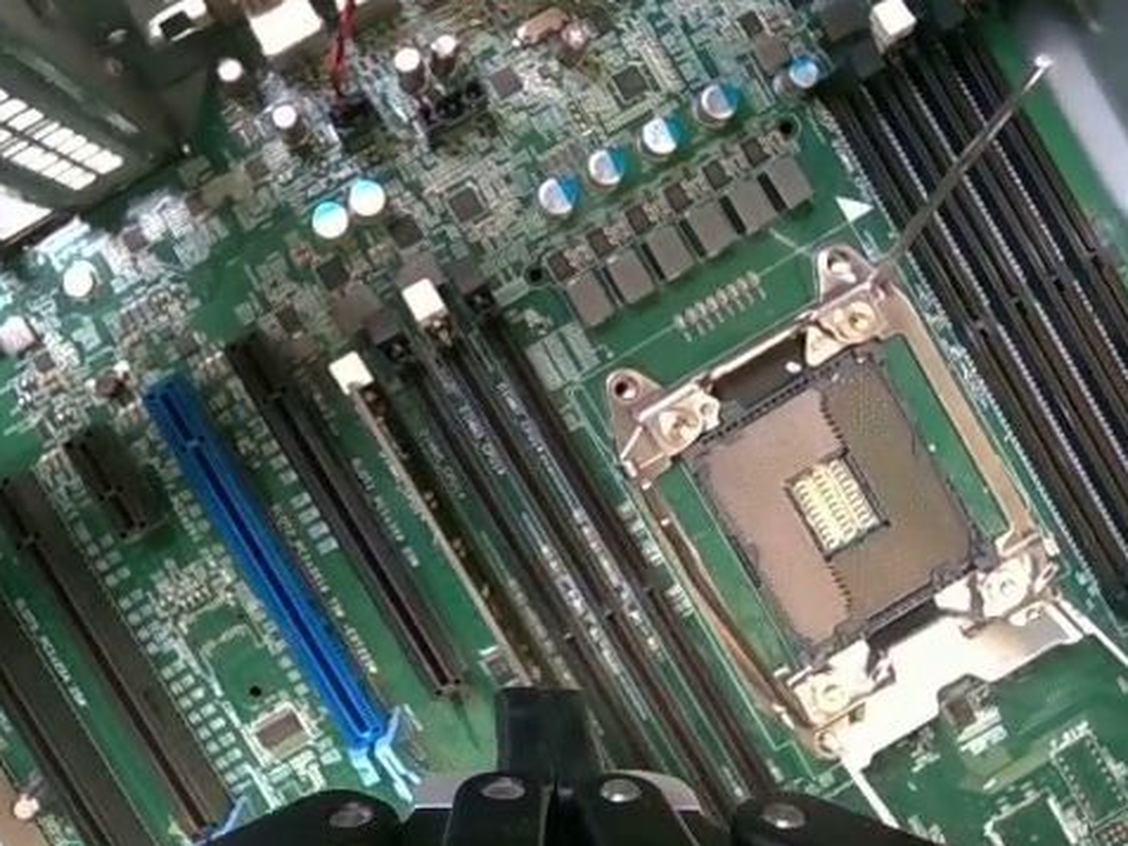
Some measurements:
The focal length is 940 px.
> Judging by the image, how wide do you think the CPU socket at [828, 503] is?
Roughly 0.080 m.
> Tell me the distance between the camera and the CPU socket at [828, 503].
I'd say 0.213 m.
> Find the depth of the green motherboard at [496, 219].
0.211 m or so.
